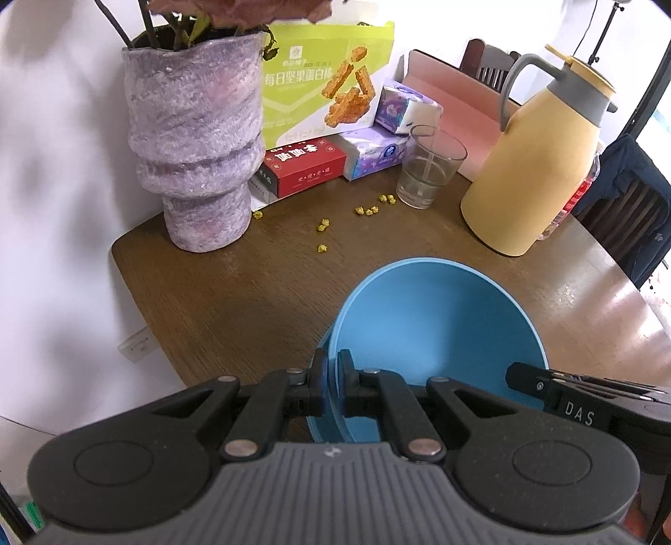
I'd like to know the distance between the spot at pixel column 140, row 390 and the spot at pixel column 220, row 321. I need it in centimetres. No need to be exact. Somewhere around 54 centimetres.
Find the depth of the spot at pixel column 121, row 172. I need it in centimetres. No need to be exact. About 29 centimetres from the camera.
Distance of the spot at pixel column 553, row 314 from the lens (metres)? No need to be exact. Roughly 0.40 metres.
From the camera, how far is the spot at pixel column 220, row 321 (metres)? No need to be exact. Approximately 0.31 metres.
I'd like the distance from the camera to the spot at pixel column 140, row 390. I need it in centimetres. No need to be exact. The camera is 64 centimetres from the spot at pixel column 140, row 390.
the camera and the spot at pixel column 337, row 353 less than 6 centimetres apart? no
